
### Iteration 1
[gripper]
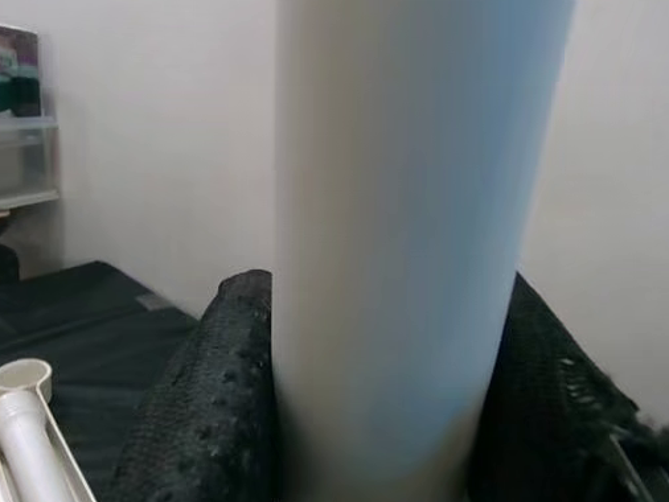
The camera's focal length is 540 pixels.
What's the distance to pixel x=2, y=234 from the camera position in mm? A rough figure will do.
Pixel x=2, y=234 sits 950 mm from the camera.
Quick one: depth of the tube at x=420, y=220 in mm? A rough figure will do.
The camera sees the tube at x=420, y=220 at a depth of 55 mm.
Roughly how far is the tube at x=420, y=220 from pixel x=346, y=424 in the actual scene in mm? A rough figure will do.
In the real scene, the tube at x=420, y=220 and pixel x=346, y=424 are separated by 26 mm, point to point.

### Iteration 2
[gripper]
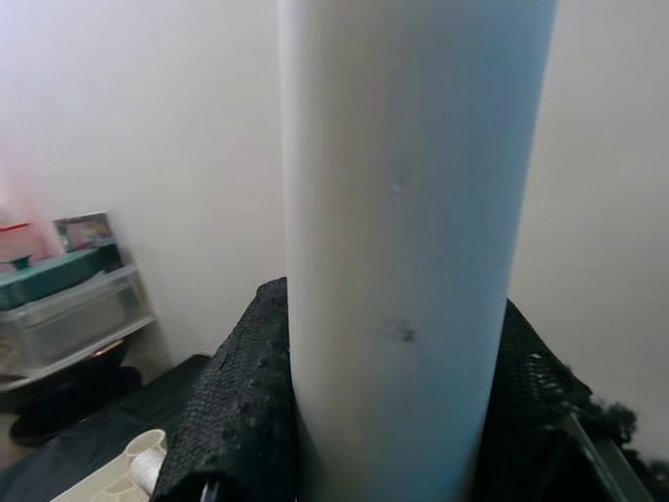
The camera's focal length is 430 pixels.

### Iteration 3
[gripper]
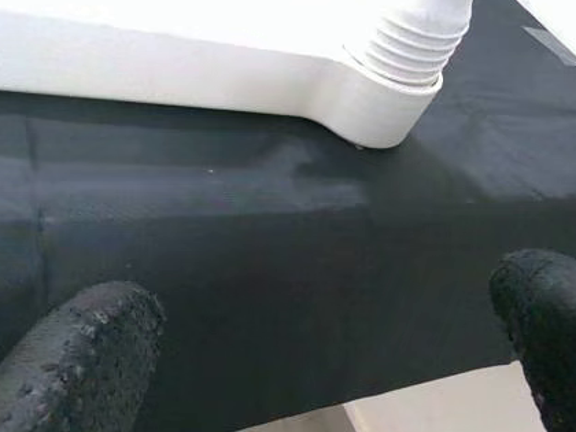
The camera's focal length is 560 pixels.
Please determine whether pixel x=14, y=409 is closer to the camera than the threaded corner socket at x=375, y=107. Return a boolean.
true
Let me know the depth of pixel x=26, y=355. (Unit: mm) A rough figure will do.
The distance between the lens and pixel x=26, y=355 is 69 mm.
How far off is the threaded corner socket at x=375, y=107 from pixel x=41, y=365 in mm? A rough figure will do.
The actual distance between pixel x=41, y=365 and the threaded corner socket at x=375, y=107 is close to 221 mm.
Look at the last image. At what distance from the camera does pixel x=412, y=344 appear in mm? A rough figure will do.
The depth of pixel x=412, y=344 is 309 mm.
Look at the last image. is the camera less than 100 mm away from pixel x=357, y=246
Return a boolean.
false
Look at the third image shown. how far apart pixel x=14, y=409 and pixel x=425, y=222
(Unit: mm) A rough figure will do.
The 3D distance between pixel x=14, y=409 and pixel x=425, y=222 comes to 235 mm.
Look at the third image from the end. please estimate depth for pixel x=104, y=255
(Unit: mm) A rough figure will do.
From the lens, pixel x=104, y=255 is about 908 mm away.
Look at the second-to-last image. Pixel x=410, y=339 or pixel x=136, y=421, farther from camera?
Seen from the camera, of pixel x=410, y=339 and pixel x=136, y=421 the further one is pixel x=136, y=421.
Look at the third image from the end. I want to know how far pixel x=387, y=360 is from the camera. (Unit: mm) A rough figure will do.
The depth of pixel x=387, y=360 is 59 mm.
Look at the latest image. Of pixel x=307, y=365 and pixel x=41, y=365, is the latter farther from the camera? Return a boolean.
false
